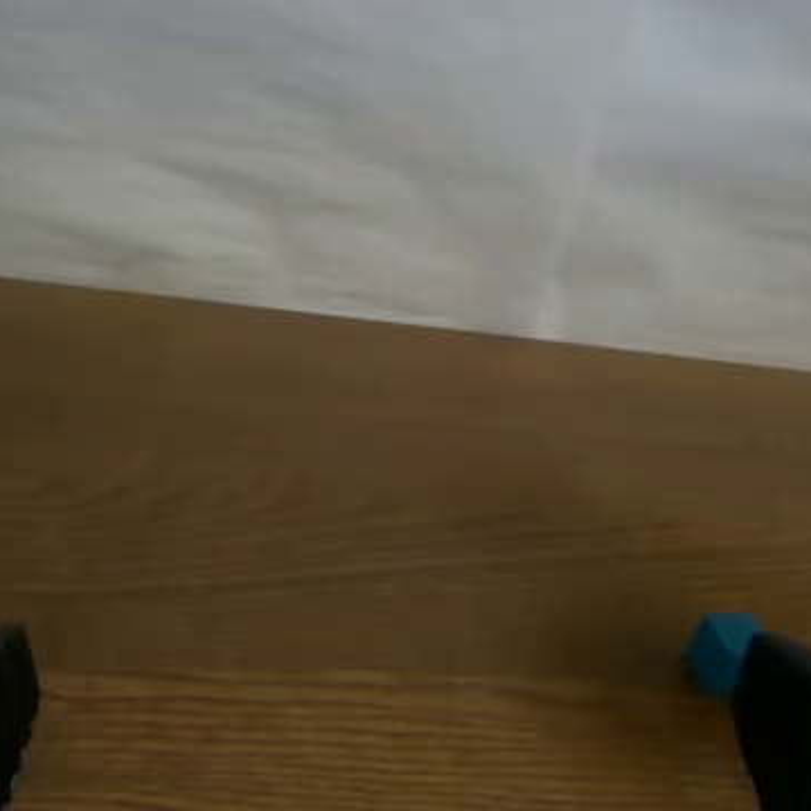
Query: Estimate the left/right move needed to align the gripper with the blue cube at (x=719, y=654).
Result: That's 0.149 meters right.
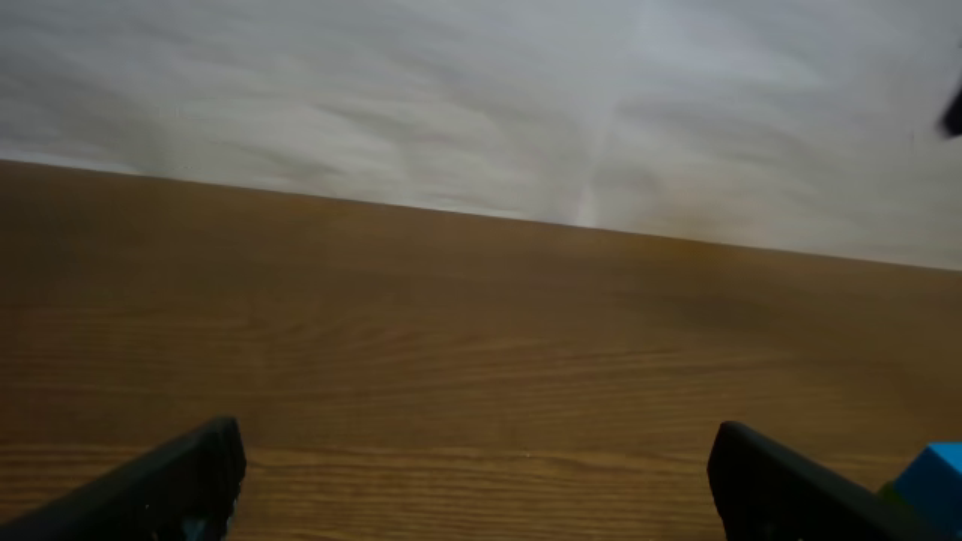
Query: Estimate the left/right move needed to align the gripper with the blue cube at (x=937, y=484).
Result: That's 0.204 meters right.
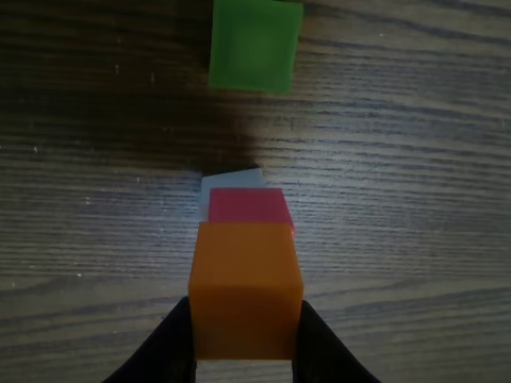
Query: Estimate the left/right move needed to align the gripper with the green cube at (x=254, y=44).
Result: That's 0.002 meters right.
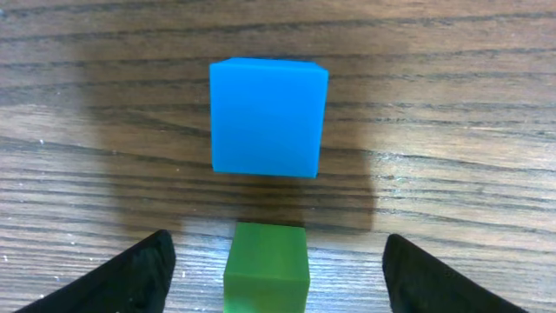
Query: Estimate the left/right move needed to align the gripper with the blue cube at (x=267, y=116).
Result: That's 0.002 meters left.
